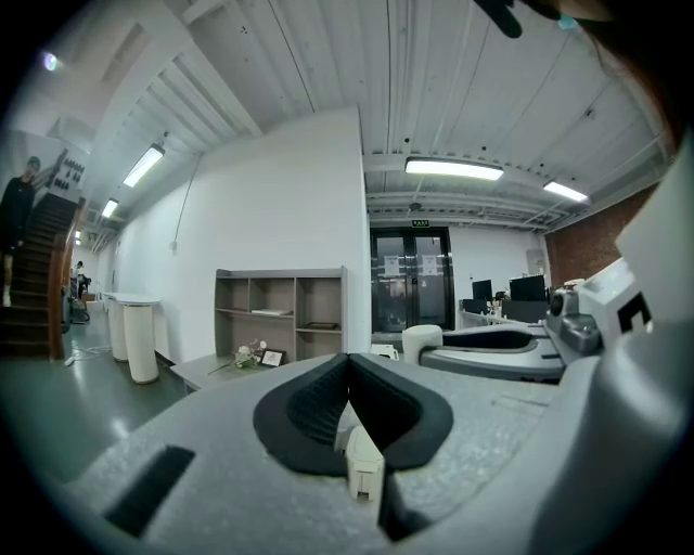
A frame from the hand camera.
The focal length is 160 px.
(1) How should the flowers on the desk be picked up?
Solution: Gently, by the stems.
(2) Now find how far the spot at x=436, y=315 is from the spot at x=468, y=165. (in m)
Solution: About 3.16 metres
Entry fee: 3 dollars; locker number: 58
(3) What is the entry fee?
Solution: 3 dollars
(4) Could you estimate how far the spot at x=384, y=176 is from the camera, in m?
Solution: About 2.32 metres
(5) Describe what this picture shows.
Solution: A wide fisheye view of an indoor workspace with white walls, a grey desk with shelves, a staircase on the left and dark double doors at the back, with grey and black equipment up close.
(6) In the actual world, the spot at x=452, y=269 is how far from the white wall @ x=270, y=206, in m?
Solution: About 3.92 metres
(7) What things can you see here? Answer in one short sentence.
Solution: There is a grey shelf on a desk, flowers, a small framed card, a staircase, glass doors, monitors and ceiling lights.
